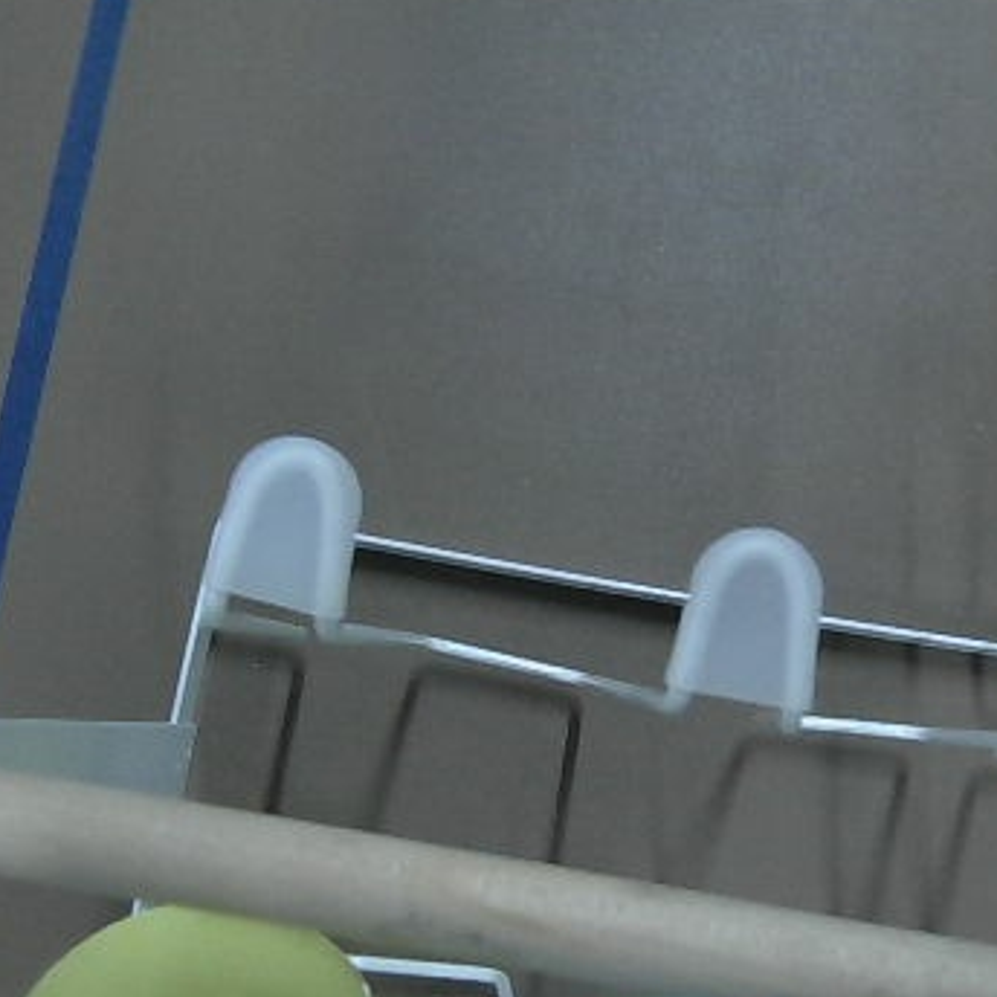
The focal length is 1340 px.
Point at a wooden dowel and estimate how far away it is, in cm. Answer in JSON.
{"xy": [386, 894], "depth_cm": 17.0}
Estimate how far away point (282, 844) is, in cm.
17.2
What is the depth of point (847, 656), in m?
0.35
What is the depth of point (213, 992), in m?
0.22
